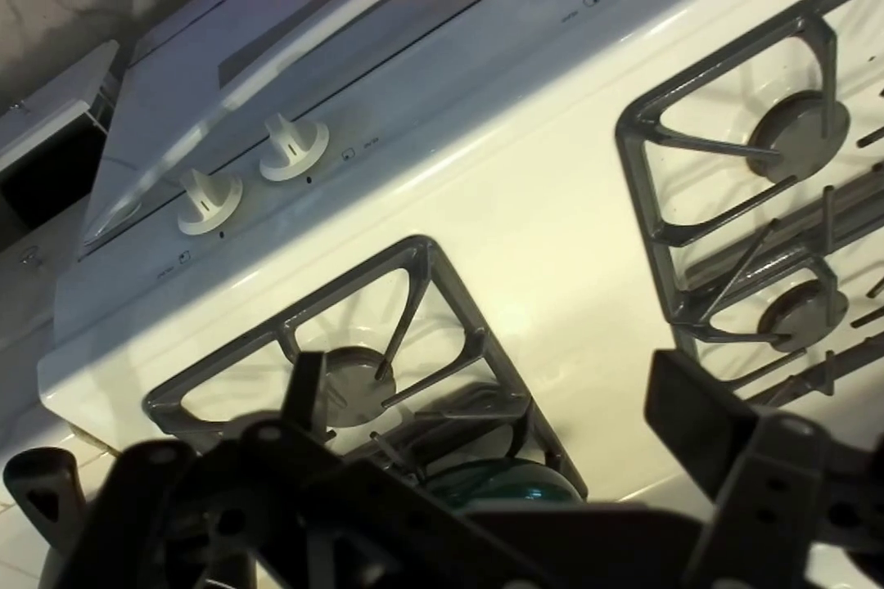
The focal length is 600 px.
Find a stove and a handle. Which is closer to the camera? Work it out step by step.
Stove: pixel (755, 137), depth ≈ 45.7 cm
Handle: pixel (39, 475), depth ≈ 32.7 cm
Depths: 32.7 < 45.7
Closer: handle
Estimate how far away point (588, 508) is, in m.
0.097
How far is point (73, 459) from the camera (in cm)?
33.7
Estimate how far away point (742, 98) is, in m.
0.443
